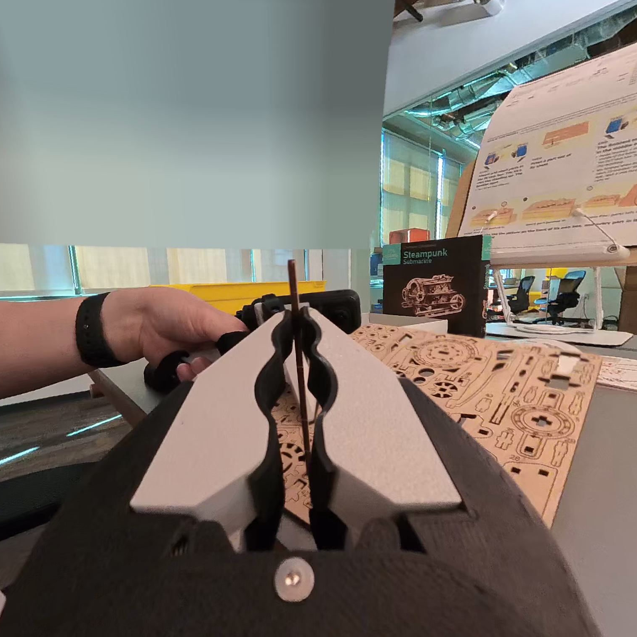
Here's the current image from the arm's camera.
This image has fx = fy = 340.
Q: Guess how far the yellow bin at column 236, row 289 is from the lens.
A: ~557 mm
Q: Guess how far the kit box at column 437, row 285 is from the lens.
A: ~627 mm
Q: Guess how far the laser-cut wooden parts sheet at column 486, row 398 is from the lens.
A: ~207 mm
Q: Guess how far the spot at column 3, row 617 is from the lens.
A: ~43 mm
